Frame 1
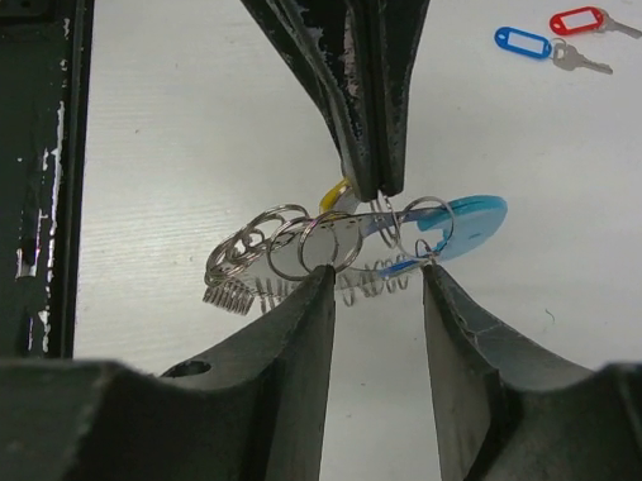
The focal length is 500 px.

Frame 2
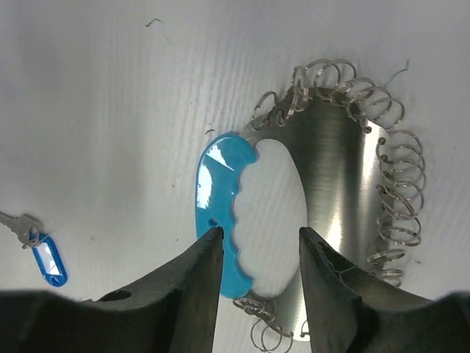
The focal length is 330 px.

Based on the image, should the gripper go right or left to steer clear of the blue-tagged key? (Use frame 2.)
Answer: Right
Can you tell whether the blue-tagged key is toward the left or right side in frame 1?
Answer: Right
